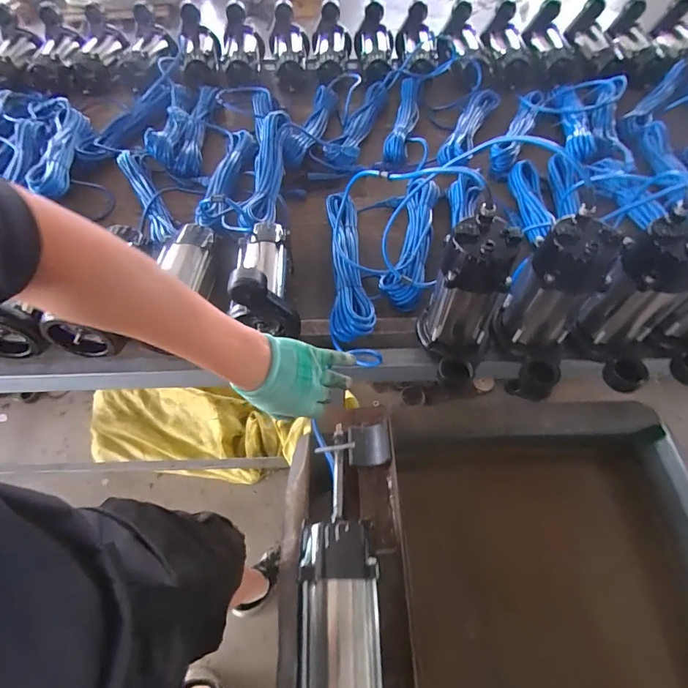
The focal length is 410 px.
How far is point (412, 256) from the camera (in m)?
0.77
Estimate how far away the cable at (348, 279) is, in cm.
75.5
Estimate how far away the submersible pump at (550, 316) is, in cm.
60.7
